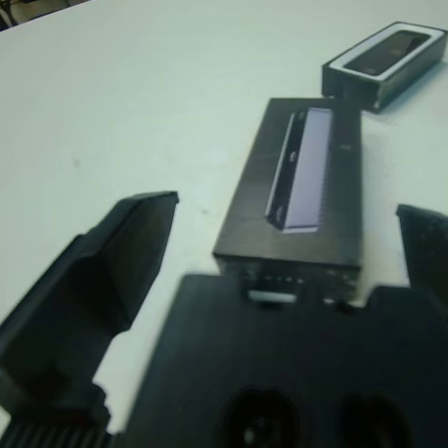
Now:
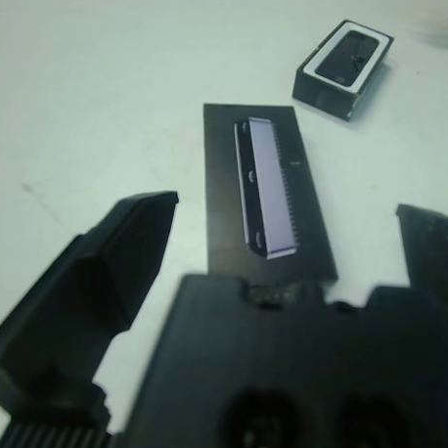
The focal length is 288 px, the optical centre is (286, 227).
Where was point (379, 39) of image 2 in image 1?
[430, 34]
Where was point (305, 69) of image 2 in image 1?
[332, 64]
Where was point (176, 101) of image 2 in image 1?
[214, 102]
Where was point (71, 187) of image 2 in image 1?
[109, 161]
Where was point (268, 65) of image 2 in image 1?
[309, 70]
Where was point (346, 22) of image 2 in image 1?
[397, 23]
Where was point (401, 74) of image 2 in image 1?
out of view
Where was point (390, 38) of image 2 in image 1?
[445, 32]
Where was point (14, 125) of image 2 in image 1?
[92, 120]
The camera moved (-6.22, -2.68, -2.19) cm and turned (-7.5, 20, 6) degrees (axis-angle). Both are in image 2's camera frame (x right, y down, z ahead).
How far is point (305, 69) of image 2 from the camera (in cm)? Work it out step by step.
Match in image 1: (332, 64)
Lens distortion: small
With the camera's turn undone = (332, 64) rotated by (7.5, -20, -6) degrees = (208, 7)
Disparity in x = 208 − 305 = -97 px
Pixels from centre = 208 − 286 = -78 px
Depth = (focal length × move right − pixels from centre × move ahead) / disparity = (288 × (-6.22) − (-78) × (-2.19)) / (-97) = (-1791.36 − 170.82) / (-97) = -1962.18 / (-97) = 20.2 cm
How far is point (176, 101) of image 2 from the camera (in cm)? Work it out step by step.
Match in image 1: (214, 102)
Lens distortion: small
With the camera's turn undone = (214, 102) rotated by (7.5, -20, -6) degrees = (60, 41)
Disparity in x = 60 − 176 = -116 px
Pixels from centre = 60 − 286 = -226 px
Depth = (focal length × move right − pixels from centre × move ahead) / disparity = (288 × (-6.22) − (-226) × (-2.19)) / (-116) = (-1791.36 − 494.94) / (-116) = -2286.3 / (-116) = 19.7 cm
